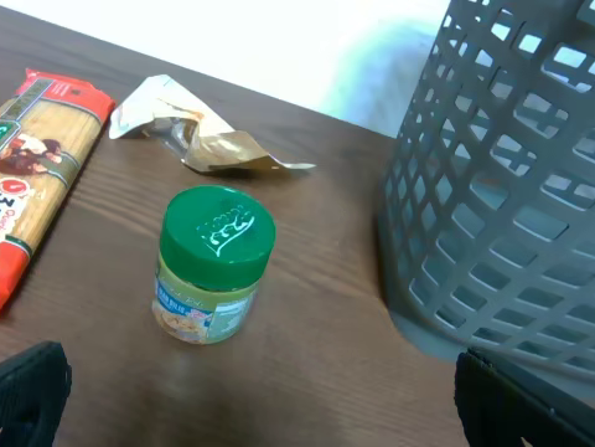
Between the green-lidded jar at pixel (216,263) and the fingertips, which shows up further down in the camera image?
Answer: the fingertips
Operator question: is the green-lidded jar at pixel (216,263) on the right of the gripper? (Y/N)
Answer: N
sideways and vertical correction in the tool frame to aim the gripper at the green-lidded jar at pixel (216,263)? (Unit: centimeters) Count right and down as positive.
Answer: [-2.3, 3.9]
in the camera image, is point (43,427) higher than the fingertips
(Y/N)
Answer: N
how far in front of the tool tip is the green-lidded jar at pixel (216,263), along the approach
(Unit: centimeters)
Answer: 10.9
